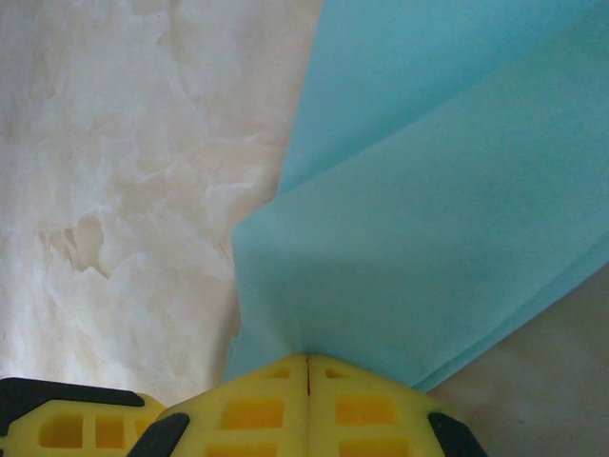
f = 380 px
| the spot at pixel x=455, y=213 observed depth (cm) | 7.0 |
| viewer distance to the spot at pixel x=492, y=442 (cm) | 7.1 |
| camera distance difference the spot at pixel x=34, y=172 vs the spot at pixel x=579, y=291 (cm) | 14.1 |
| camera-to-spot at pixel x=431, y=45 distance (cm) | 7.1 |
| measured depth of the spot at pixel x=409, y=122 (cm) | 7.4 |
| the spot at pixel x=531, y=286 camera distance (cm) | 6.5 |
